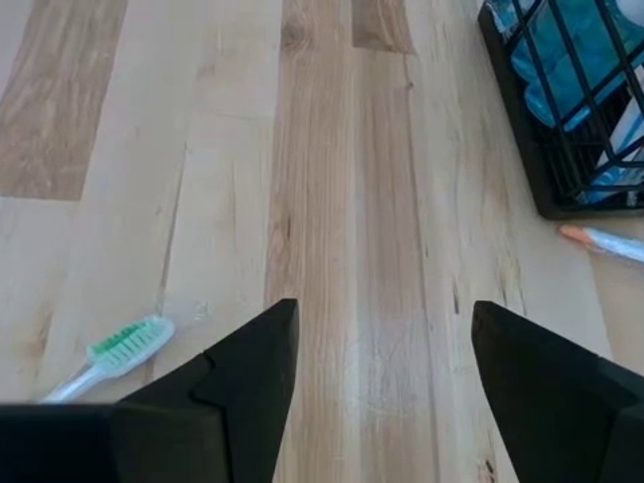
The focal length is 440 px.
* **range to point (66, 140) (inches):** 8.6
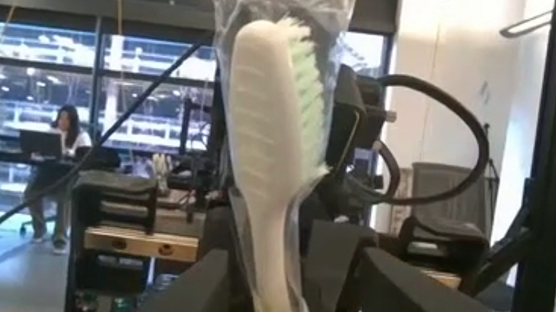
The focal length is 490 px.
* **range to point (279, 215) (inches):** 4.3
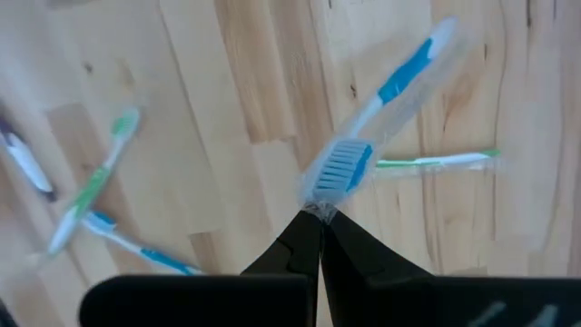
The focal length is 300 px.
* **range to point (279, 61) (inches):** 10.0
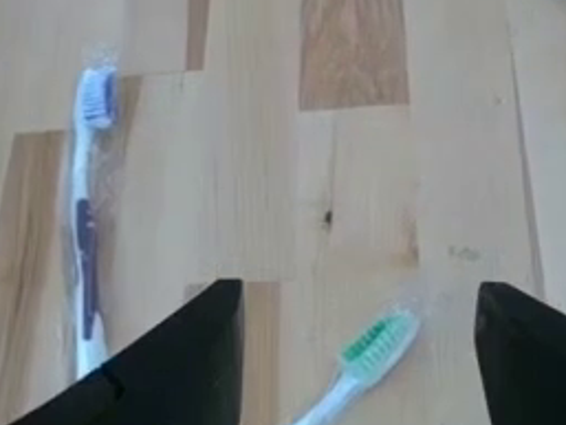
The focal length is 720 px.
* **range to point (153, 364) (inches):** 3.0
